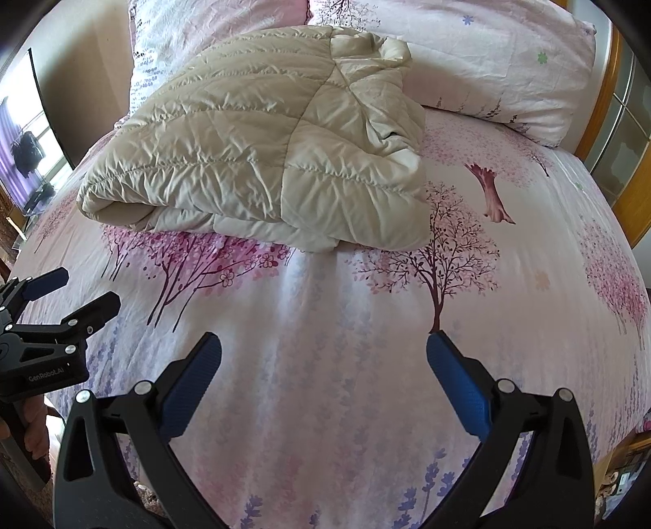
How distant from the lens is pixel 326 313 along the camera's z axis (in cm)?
16.3

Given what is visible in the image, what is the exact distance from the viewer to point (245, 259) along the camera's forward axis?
0.198m

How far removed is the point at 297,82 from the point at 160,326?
21.6cm

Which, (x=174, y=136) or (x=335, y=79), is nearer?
(x=174, y=136)

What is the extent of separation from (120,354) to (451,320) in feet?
0.849

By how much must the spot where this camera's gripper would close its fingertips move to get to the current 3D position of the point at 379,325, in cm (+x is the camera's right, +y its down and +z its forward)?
(3.3, 0.3, 2.6)

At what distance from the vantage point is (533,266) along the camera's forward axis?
6.75 inches

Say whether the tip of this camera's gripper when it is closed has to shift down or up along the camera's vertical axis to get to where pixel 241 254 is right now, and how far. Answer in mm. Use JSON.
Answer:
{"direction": "up", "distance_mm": 45}

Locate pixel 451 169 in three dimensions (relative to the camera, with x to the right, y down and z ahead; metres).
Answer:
(0.144, -0.107, 0.246)

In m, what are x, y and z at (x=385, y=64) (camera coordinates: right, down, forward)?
(0.058, -0.190, 0.179)

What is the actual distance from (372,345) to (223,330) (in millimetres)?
104

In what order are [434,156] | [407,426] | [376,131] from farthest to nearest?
[434,156] > [376,131] > [407,426]

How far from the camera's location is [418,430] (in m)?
0.116

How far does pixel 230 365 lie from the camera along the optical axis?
14.9cm

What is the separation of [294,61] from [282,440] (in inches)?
10.87

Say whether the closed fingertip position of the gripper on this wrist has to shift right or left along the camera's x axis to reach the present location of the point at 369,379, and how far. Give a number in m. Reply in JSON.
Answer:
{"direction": "right", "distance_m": 0.025}

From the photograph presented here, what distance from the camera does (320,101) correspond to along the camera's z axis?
15.5 cm

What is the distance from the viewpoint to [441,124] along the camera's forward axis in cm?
31.9

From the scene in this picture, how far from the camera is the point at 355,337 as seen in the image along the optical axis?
15.2 cm

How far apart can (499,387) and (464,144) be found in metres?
0.331

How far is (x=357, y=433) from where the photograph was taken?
0.118 metres

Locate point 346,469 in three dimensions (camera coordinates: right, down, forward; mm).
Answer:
(12, 115, 105)

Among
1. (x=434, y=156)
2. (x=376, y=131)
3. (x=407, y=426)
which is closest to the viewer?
(x=407, y=426)

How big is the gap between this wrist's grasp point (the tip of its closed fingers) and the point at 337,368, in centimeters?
2.9

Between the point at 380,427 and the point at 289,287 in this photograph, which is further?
the point at 289,287

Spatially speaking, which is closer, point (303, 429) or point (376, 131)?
point (303, 429)

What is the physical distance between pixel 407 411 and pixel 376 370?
32mm
